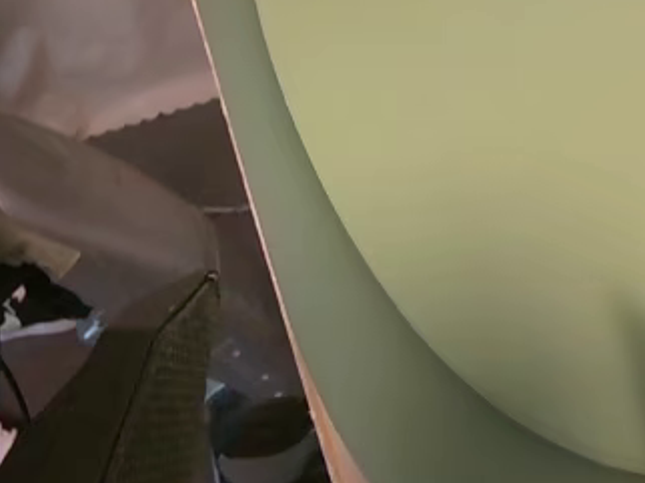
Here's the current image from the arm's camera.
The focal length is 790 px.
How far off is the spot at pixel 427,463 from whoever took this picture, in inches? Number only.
7
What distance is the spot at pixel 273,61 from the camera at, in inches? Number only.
10
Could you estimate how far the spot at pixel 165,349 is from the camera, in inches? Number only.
4
